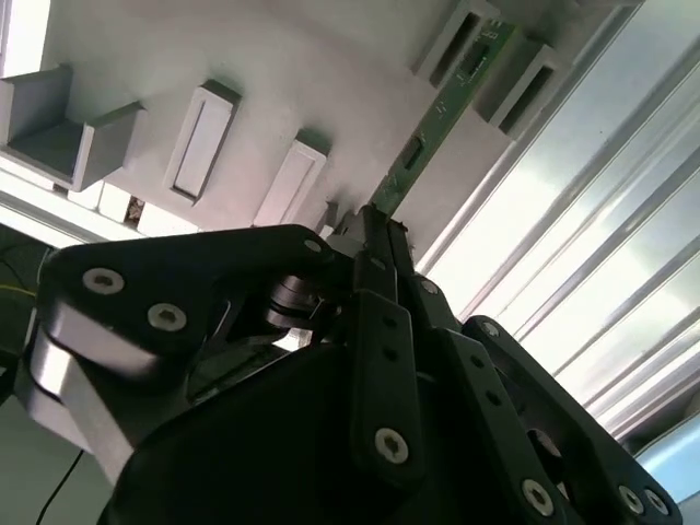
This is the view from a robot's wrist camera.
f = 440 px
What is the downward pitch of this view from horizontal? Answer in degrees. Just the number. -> 59
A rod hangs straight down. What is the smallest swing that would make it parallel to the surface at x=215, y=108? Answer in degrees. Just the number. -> 79
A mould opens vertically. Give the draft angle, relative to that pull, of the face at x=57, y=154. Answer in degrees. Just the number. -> 8
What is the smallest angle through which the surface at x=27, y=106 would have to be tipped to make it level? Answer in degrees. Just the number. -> 87
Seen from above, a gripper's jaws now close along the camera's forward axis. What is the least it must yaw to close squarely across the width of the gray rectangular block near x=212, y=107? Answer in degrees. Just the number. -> 61
